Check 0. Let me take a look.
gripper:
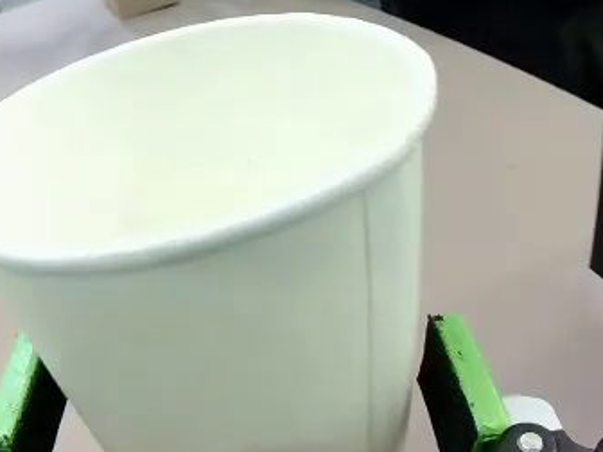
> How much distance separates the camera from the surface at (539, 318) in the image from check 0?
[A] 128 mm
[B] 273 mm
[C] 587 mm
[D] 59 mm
[B]
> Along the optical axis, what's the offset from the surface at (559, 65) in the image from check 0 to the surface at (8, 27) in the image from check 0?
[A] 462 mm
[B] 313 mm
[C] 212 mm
[B]
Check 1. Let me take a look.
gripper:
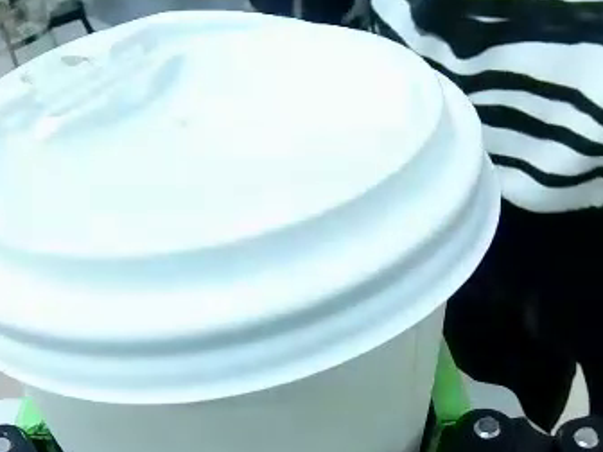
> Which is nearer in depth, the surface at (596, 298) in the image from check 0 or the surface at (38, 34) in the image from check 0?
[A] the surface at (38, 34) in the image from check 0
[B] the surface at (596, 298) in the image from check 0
[B]
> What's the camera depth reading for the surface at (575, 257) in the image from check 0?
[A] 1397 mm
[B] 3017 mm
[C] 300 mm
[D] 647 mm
[C]
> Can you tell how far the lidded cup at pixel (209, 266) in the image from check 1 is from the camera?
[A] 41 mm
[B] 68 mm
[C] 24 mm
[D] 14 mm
[B]
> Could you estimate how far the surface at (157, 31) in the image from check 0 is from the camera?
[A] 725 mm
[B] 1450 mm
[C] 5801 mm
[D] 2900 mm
[A]
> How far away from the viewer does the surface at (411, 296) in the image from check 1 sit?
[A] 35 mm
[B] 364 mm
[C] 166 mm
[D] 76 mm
[D]
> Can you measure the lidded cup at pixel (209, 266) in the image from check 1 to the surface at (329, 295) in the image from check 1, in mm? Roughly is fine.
13 mm.
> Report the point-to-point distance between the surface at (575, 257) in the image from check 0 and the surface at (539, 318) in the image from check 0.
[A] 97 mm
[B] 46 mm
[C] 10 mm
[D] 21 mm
[B]
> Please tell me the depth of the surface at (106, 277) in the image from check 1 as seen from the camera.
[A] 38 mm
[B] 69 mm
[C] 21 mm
[B]
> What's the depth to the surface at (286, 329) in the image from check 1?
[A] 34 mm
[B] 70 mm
[B]
